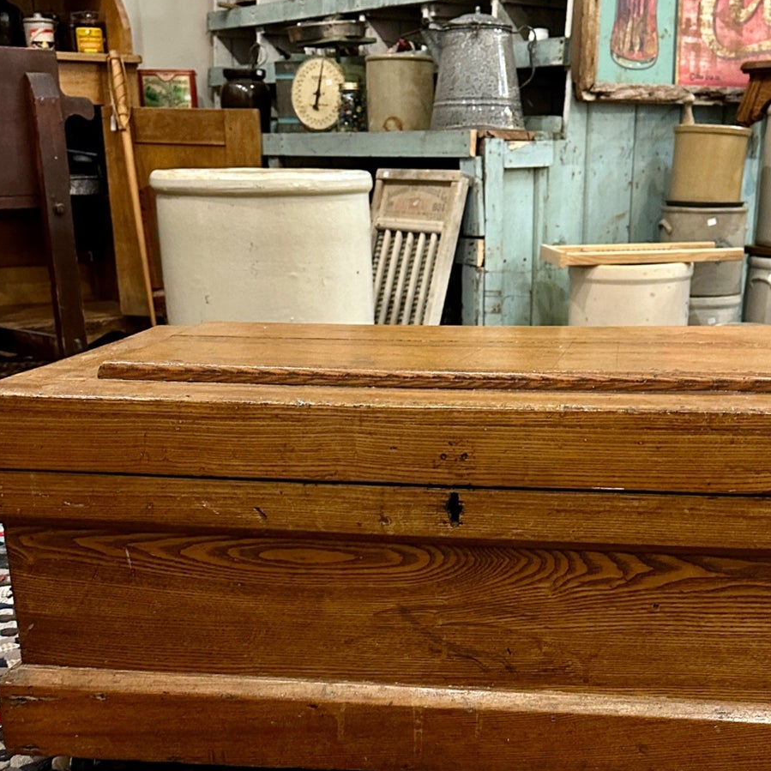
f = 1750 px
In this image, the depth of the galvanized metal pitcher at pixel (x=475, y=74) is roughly 143.9 in.
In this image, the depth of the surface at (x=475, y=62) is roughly 143.8 in.
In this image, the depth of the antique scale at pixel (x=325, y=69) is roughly 162.7 in.
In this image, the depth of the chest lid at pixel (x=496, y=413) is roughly 71.5 in.
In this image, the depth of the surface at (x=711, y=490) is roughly 71.6 in.
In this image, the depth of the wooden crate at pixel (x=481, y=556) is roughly 73.3 in.
